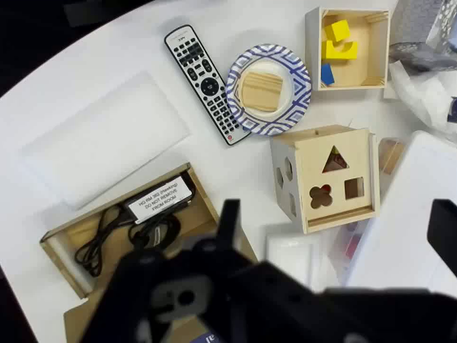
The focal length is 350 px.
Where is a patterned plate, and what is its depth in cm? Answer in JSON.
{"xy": [301, 91], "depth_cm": 61.9}
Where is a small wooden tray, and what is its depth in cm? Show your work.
Position in the image: (313, 52)
Opposite edges: (305, 49), (389, 49)
Apparent span = 389 - 305 = 84 px
True span: about 14.6 cm
Distance from the camera = focal length * true span / apparent span = 350 * 14.6 / 84 = 60.8 cm
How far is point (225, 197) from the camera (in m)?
0.654
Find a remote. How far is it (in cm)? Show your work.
Position in the image: (189, 62)
Opposite edges: (175, 29), (240, 141)
Apparent span = sqrt((240 - 175)^2 + (141 - 29)^2) = 129 px
True span: about 20.7 cm
Distance from the camera = focal length * true span / apparent span = 350 * 20.7 / 129 = 56.2 cm
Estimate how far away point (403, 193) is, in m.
0.622
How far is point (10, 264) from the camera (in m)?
0.584
